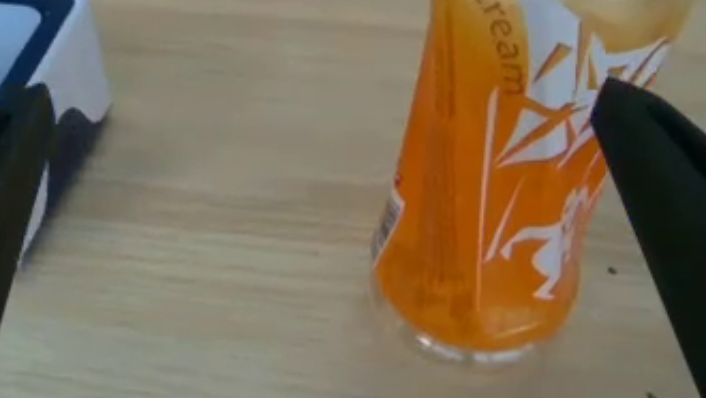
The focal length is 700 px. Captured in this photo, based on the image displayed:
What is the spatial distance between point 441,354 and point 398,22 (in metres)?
0.239

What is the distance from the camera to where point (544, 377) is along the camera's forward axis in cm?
26.5

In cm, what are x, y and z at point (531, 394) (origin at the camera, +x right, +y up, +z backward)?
(6.1, -6.8, -26.0)

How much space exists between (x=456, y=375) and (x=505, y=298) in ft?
0.167

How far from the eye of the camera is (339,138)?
34.7cm

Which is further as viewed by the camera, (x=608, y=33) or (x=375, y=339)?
(x=375, y=339)

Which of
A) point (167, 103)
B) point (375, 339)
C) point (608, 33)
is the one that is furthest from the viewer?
point (167, 103)

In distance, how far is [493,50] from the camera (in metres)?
0.172

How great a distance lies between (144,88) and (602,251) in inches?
9.26

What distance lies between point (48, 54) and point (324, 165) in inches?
5.24

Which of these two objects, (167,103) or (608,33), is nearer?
(608,33)

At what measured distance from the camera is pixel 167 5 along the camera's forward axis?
425 millimetres

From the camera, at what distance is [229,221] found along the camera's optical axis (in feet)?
0.990

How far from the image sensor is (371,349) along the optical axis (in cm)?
26.5

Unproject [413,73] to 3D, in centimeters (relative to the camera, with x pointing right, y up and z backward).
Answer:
(3.3, 7.0, -39.0)

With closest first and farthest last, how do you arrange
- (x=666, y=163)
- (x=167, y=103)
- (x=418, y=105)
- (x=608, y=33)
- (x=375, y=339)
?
1. (x=666, y=163)
2. (x=608, y=33)
3. (x=418, y=105)
4. (x=375, y=339)
5. (x=167, y=103)

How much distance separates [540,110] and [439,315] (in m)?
0.084

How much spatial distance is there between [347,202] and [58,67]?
0.136 metres

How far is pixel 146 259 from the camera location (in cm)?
28.4

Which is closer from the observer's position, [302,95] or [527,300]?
[527,300]

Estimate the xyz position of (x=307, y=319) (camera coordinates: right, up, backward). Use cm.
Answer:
(-1.8, -4.6, -27.2)

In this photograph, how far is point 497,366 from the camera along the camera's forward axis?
0.872 ft

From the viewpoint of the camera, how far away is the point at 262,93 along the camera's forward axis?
0.368m
